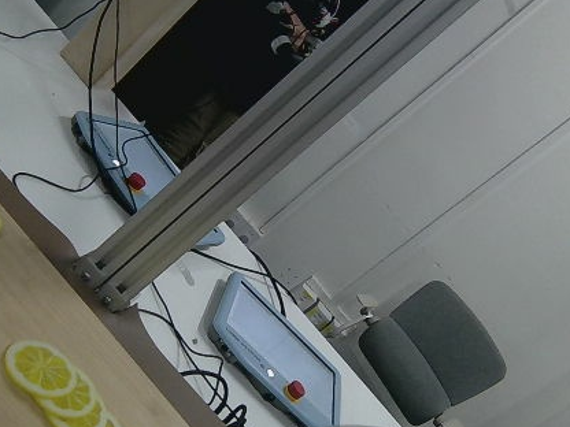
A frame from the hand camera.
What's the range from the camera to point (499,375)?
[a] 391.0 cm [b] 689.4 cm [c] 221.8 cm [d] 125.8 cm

c

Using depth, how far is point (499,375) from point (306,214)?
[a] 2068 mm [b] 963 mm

b

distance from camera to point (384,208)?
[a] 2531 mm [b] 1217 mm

a

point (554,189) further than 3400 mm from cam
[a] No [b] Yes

a

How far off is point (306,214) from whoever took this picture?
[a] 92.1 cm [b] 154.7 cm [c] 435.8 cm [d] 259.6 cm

d

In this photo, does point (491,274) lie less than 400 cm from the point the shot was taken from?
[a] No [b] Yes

b

